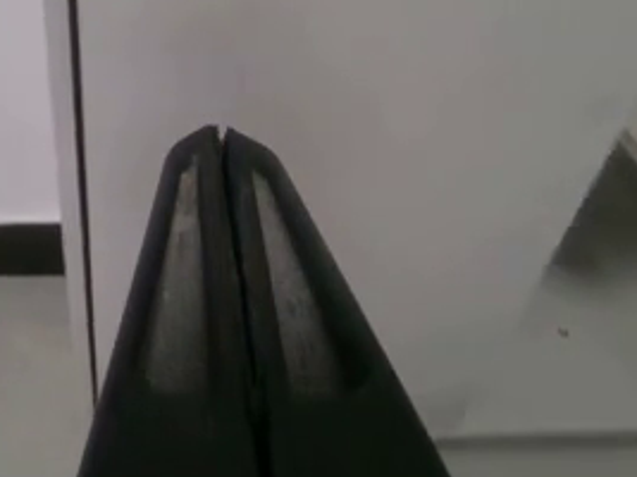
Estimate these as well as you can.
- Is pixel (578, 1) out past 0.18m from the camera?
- yes
